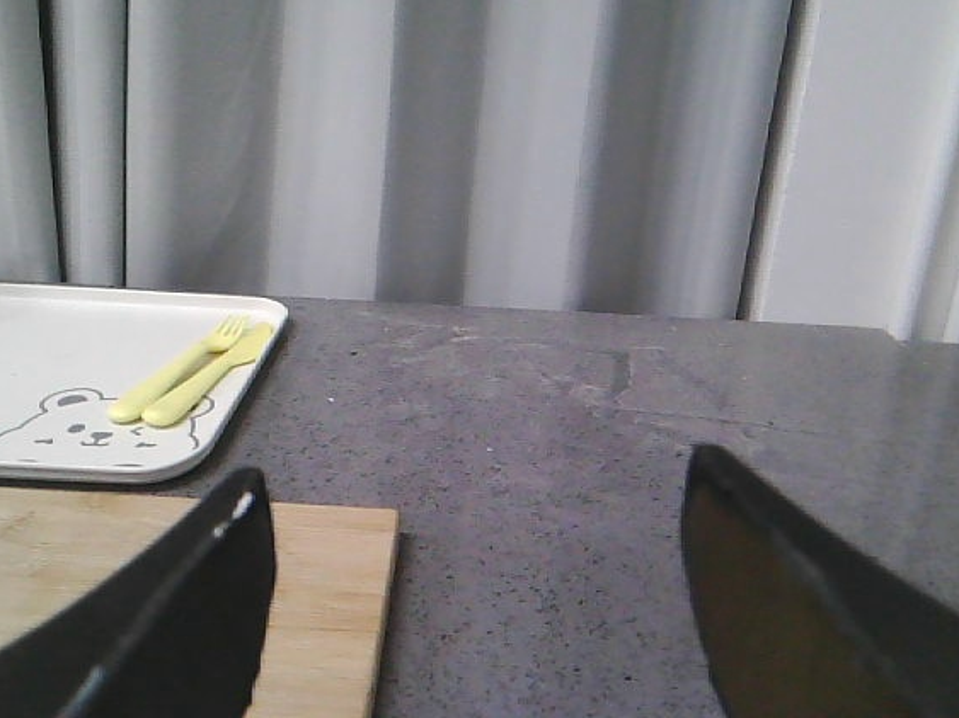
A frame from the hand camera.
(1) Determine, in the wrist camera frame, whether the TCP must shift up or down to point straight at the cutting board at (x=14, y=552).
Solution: down
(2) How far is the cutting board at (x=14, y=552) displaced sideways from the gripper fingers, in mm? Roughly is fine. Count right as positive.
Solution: -203
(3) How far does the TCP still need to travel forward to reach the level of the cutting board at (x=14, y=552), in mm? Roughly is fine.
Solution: 207
